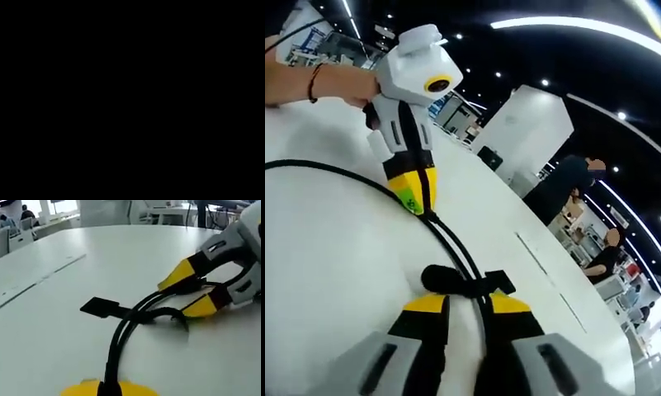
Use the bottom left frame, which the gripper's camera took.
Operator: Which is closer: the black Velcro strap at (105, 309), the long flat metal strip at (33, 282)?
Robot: The black Velcro strap is closer.
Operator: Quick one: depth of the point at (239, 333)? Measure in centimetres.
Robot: Its depth is about 15.7 centimetres.
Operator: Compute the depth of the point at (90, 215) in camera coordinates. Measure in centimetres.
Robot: About 178.7 centimetres.
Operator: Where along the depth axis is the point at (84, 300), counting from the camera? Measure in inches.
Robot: About 9.4 inches from the camera.
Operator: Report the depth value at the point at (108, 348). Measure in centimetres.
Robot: About 16.1 centimetres from the camera.
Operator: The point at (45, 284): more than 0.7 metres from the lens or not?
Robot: nope
